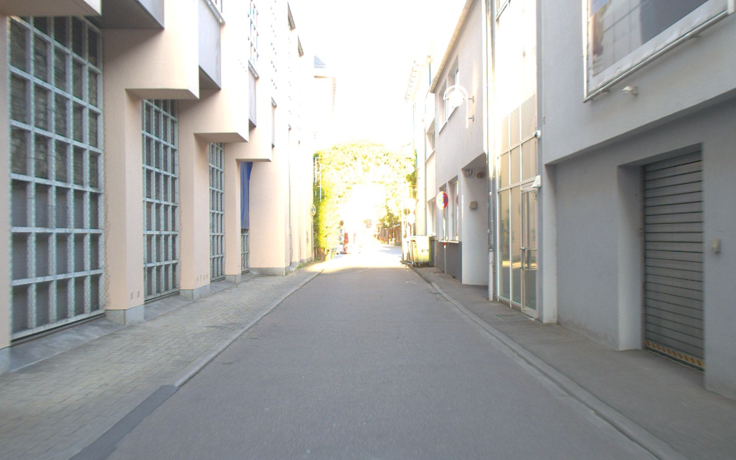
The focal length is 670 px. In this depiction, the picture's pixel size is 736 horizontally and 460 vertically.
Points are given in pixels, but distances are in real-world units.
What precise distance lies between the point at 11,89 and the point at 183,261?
7460 mm

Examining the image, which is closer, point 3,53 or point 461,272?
point 3,53

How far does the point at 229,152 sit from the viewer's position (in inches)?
801

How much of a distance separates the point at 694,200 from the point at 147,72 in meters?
8.18

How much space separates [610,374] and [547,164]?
481 cm

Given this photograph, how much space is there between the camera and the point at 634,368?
762 cm

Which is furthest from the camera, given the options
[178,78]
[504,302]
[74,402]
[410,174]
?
[410,174]

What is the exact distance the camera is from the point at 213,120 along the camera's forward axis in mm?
15183

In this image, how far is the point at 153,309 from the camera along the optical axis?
12895 millimetres

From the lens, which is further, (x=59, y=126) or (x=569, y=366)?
(x=59, y=126)

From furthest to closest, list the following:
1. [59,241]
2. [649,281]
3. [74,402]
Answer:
[59,241] → [649,281] → [74,402]

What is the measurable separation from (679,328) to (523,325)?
341 centimetres

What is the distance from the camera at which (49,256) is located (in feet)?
29.2

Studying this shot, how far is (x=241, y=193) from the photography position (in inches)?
832

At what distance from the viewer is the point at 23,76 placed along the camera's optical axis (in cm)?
820

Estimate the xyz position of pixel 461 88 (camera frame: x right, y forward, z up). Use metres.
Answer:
(2.89, 20.78, 4.17)

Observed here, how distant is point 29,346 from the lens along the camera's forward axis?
27.0ft

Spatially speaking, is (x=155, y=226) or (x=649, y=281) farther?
(x=155, y=226)

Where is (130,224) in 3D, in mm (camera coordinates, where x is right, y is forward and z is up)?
(-3850, 10933, 89)

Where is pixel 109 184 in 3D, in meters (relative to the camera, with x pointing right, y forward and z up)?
(-4.14, 10.79, 0.69)

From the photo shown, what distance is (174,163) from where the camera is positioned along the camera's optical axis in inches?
594

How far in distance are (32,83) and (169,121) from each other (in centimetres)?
622

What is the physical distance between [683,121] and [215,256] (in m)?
14.2
